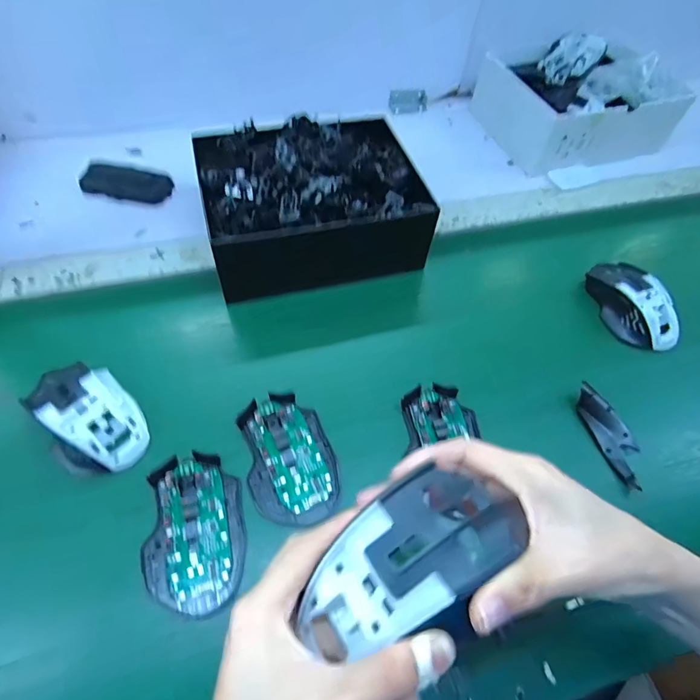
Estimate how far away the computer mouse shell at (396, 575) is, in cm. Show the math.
Edges: (463, 473), (343, 663)
Actual span ≈ 10.4 cm
Span in pixels = √((463 − 343)² + (663 − 473)²) = 225 px
Focal length ≈ 440 px
Depth = focal length × actual span ÷ span in pixels = 440 × 10.4 ÷ 225 = 20.3 cm
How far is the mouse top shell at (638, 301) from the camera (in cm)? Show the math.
Edges: (608, 263), (664, 351)
Actual span ≈ 11.5 cm
Span in pixels = √((664 − 608)² + (351 − 263)²) = 104 px
Depth = focal length × actual span ÷ span in pixels = 440 × 11.5 ÷ 104 = 48.7 cm
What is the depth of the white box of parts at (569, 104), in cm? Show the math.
Edges: (479, 123), (682, 82)
Actual span ≈ 31.8 cm
Span in pixels = √((682 − 479)² + (123 − 82)²) = 207 px
Depth = focal length × actual span ÷ span in pixels = 440 × 31.8 ÷ 207 = 67.6 cm
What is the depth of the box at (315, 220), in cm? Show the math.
Edges: (208, 236), (432, 195)
Actual span ≈ 25.6 cm
Span in pixels = √((432 − 208)² + (236 − 195)²) = 228 px
Depth = focal length × actual span ÷ span in pixels = 440 × 25.6 ÷ 228 = 49.4 cm
